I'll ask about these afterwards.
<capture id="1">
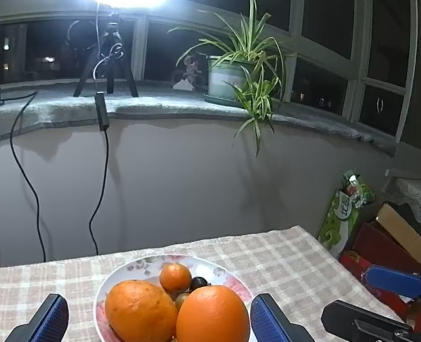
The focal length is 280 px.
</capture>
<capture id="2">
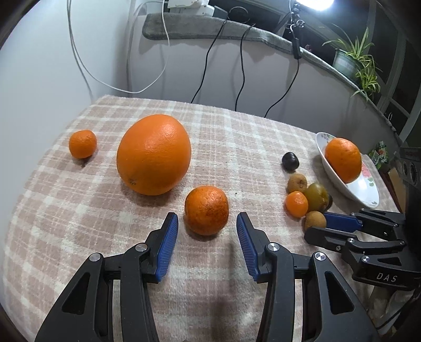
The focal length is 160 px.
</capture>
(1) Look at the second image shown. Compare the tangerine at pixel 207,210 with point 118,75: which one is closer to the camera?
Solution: The tangerine at pixel 207,210 is nearer the lens.
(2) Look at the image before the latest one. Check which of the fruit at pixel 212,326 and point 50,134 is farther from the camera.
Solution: That would be point 50,134.
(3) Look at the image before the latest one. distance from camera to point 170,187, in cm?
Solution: Somewhere near 59 cm.
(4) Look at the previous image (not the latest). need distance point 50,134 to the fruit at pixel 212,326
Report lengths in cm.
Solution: They're about 41 cm apart.
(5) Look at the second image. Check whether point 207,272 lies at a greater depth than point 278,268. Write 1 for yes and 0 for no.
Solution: 1
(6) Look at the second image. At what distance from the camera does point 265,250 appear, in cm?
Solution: 8 cm, roughly.
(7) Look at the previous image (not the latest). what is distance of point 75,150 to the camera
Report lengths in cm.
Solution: Close to 46 cm.
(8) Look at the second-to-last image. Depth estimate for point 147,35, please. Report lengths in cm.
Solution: Maybe 114 cm.
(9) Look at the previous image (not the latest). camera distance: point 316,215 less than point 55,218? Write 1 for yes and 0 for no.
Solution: 0
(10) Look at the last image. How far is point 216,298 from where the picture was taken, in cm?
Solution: Its depth is about 9 cm.
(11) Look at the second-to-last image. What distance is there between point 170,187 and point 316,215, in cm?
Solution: I get 55 cm.
